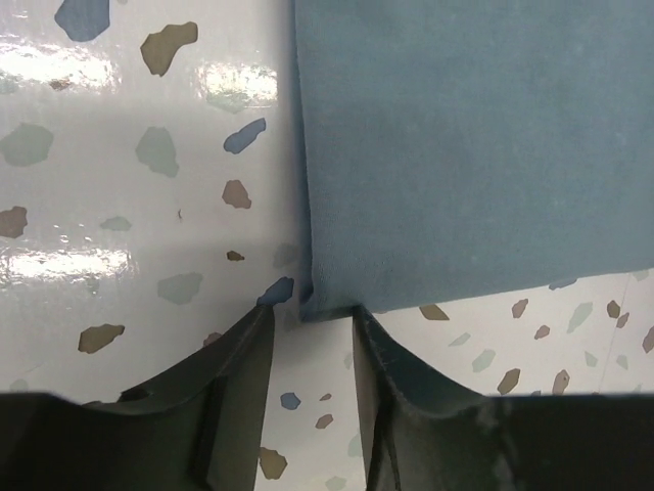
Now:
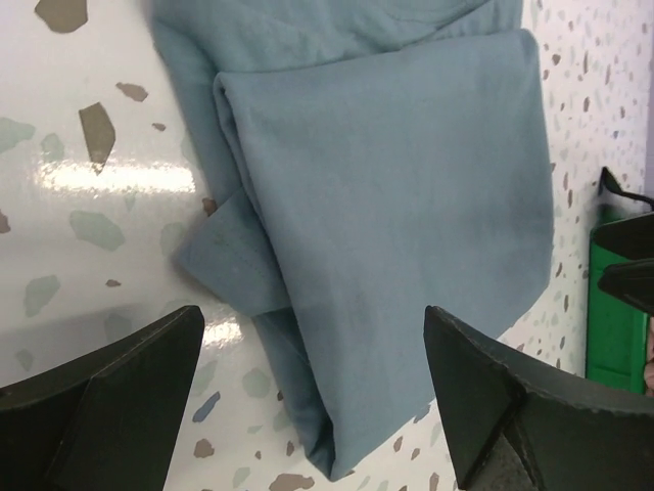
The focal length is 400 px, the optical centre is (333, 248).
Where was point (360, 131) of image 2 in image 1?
out of view
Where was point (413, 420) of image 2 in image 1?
[549, 286]
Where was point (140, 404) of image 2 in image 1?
on the gripper
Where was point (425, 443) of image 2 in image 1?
[560, 324]
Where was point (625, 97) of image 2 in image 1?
out of view
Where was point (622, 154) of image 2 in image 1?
out of view
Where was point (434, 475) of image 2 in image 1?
[563, 371]
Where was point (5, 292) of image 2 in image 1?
out of view
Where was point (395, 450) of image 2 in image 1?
[514, 315]
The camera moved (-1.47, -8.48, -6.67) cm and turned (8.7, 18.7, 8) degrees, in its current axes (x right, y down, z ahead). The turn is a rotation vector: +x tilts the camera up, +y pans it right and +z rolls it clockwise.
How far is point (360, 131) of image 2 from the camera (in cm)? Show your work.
Match in image 1: out of view, so can't triangulate
Depth: about 19.7 cm
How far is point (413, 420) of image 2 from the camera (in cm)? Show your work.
Match in image 1: (549, 286)
Lens distortion: small
Corrected for the turn = (549, 286) rotated by (-8.7, -18.7, -8) degrees = (411, 322)
Disparity in y = 322 - 420 = -98 px
Pixels from centre = 322 - 248 = 74 px
Depth = (focal length * move down - pixels from centre * move ahead) / disparity = (400 * (-8.48) - 74 * (-6.67)) / (-98) = (-3392 - (-493.58)) / (-98) = -2898.42 / (-98) = 29.6 cm
